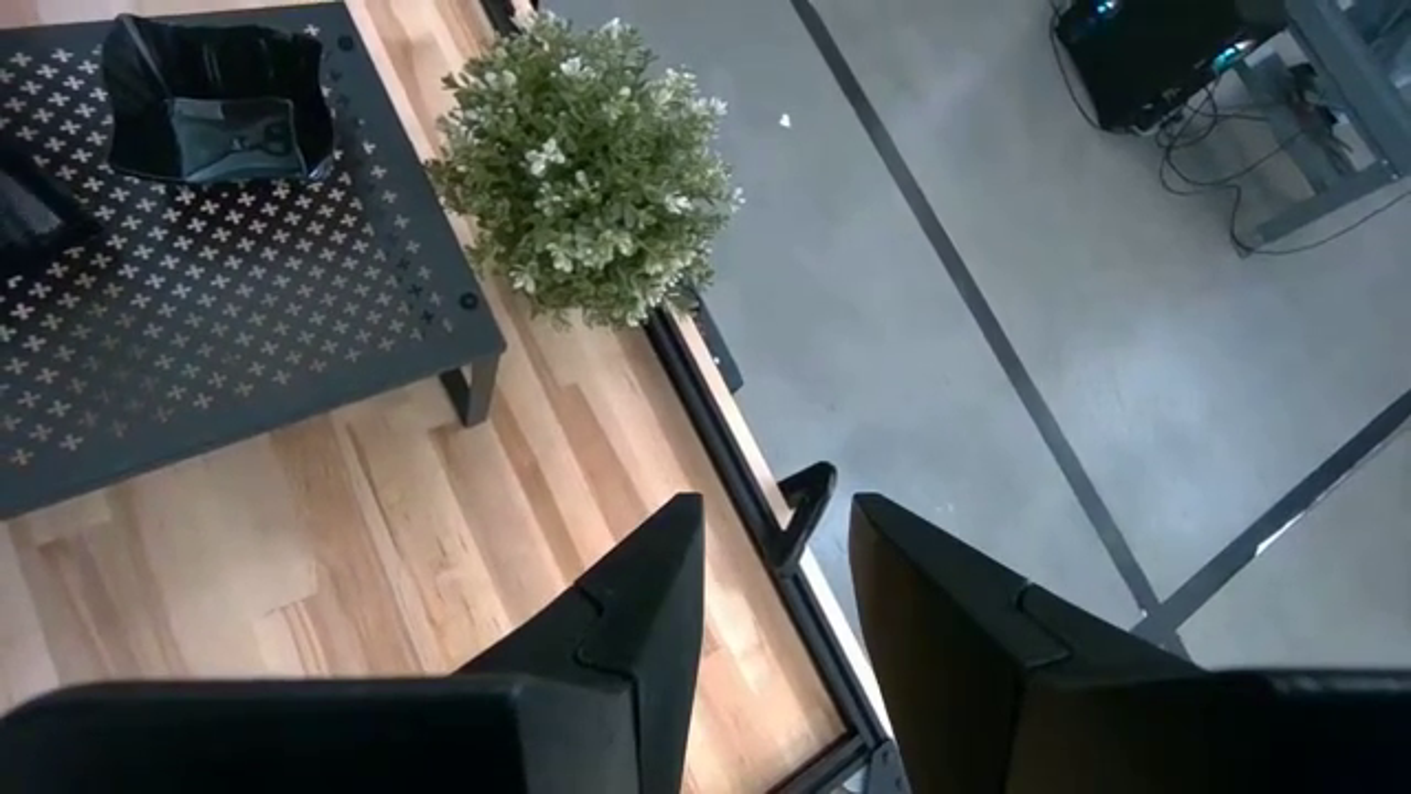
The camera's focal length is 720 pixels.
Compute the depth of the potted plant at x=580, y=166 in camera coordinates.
Around 413 mm

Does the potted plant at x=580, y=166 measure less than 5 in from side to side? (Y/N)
N

